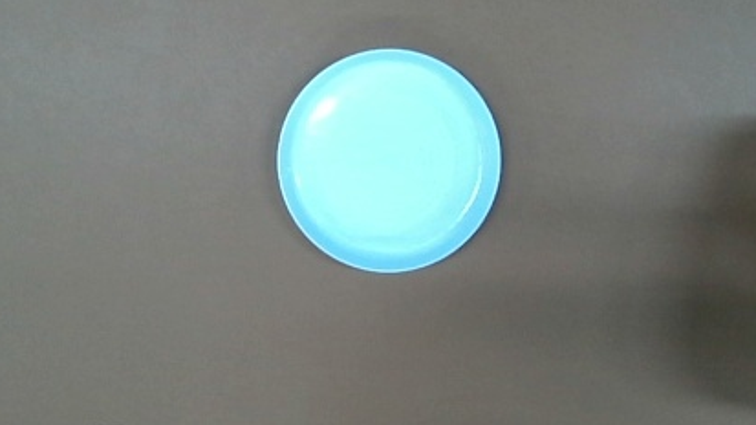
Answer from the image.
Prompt: To pick up the light blue plate, how wide is it across? (Unit: inches) Answer in JSON.
Response: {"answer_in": 7.3}

